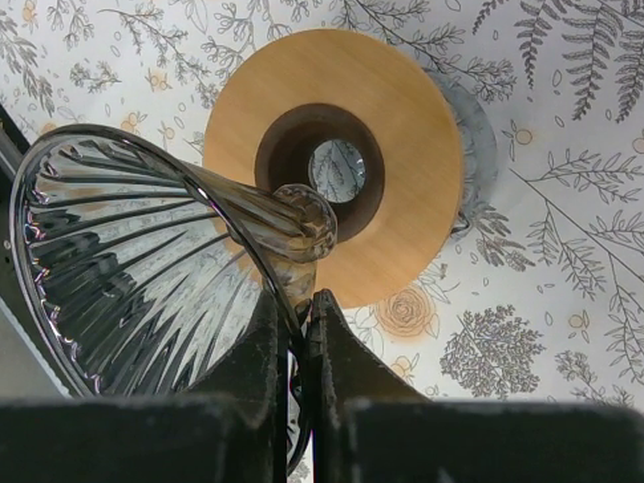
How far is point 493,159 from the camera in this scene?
0.969 feet

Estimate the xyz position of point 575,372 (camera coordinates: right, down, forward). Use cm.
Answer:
(14.5, 7.5, 30.0)

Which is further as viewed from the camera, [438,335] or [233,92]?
[438,335]

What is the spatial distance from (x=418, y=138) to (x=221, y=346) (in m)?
0.109

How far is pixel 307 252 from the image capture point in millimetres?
177

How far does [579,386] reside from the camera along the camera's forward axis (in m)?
0.301

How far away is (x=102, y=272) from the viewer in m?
0.174

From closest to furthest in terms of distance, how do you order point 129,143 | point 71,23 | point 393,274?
point 129,143 < point 393,274 < point 71,23

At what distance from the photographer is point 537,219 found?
292 mm

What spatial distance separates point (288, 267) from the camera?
158mm

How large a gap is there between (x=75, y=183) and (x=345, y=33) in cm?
12.0

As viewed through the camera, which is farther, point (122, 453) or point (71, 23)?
point (71, 23)

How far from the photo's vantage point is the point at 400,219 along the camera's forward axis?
0.212 m

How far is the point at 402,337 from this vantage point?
34.0 centimetres

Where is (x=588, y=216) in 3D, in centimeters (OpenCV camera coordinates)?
(14.3, -1.3, 28.1)

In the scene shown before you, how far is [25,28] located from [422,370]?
418 mm

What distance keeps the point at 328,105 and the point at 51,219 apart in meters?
0.115
